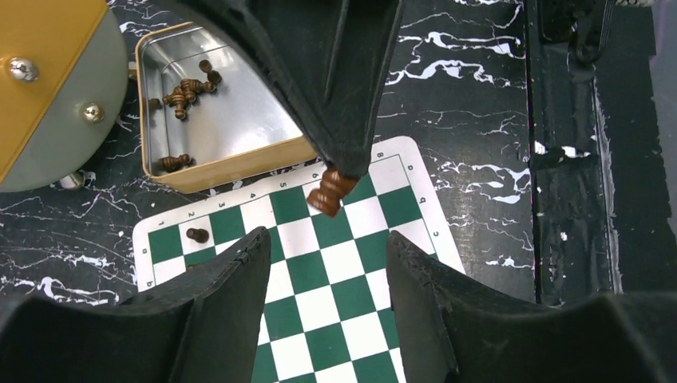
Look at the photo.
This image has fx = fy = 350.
What side-to-side motion aligns the claw with the tray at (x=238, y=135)?
(A) left 11 cm
(B) right 11 cm
-> (A) left 11 cm
please estimate depth for the board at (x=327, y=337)
(A) 20 cm
(B) 33 cm
-> (B) 33 cm
Given the gripper's current pointing direction, how far ahead of the fingertips is the tray?
(A) 7 cm
(B) 4 cm
(C) 13 cm
(D) 23 cm
-> (D) 23 cm
